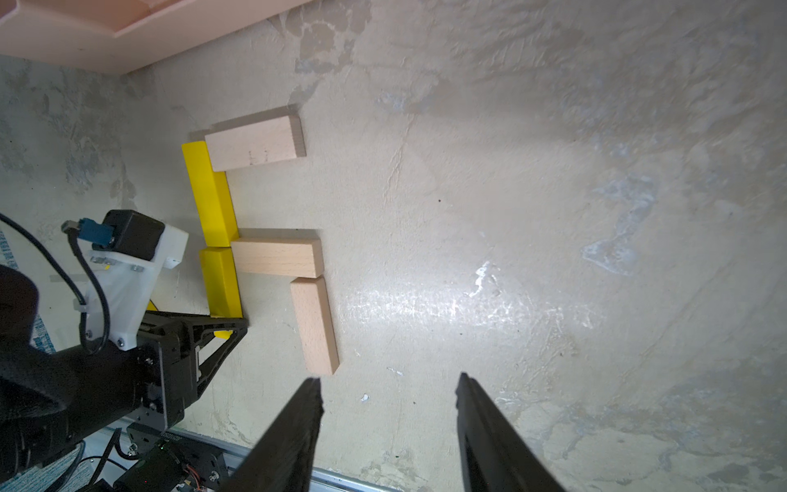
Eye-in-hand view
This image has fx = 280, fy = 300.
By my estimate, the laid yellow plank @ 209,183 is 25.3 centimetres from the camera.
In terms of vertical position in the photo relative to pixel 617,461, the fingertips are further up.
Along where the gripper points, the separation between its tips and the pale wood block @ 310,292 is 14.0 centimetres.
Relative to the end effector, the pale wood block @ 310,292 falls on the left.
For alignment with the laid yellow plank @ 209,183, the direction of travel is left.
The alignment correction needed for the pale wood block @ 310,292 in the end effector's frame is 7.3 centimetres left and 5.9 centimetres down.
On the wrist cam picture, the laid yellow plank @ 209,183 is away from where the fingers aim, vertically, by 2.1 centimetres up.
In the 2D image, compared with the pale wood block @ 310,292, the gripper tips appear lower.
